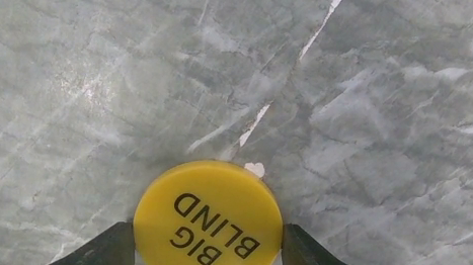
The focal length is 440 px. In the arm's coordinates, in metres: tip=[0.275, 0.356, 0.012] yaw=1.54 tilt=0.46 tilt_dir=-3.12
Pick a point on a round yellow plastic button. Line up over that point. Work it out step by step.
Round yellow plastic button: pixel (207, 215)
Where the gripper would land: (205, 231)
Gap right in the image ~ 0.001 m
Gap up in the image ~ 0.009 m
Image right, in the arm's axes = (cos(yaw), sin(yaw)) = (cos(1.54), sin(1.54)) = (0.031, 1.000)
Image up, in the arm's axes = (-sin(yaw), cos(yaw)) = (-1.000, 0.031)
Move = gap right * image right + gap up * image up = 0.001 * (0.031, 1.000) + 0.009 * (-1.000, 0.031) = (-0.009, 0.001) m
Target = tip + move = (0.275, 0.356) + (-0.009, 0.001) = (0.266, 0.357) m
Length of the move = sqrt((-0.009)**2 + 0.001**2) = 0.009 m
Lined up already (within 0.02 m)? 0.009 < 0.02, so yes
